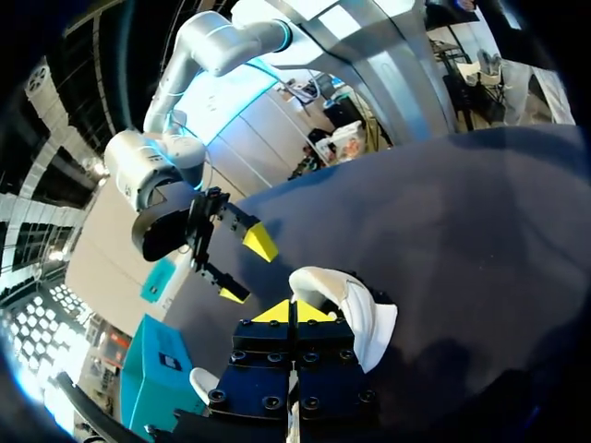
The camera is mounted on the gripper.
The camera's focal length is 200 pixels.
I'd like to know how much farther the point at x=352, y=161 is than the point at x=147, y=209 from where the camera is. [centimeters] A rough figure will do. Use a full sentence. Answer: From the camera, the point at x=352, y=161 is more distant than the point at x=147, y=209 by 29 cm.
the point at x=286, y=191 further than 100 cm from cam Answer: no
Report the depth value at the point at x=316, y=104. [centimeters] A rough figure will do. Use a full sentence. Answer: As far as I can tell, the point at x=316, y=104 is 251 cm from the camera.
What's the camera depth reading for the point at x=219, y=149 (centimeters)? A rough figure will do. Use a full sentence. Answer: As far as I can tell, the point at x=219, y=149 is 198 cm from the camera.
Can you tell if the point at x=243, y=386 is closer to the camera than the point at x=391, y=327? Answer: yes
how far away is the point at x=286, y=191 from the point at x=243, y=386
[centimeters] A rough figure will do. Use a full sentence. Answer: The point at x=286, y=191 lies at a distance from the point at x=243, y=386 of about 60 cm.
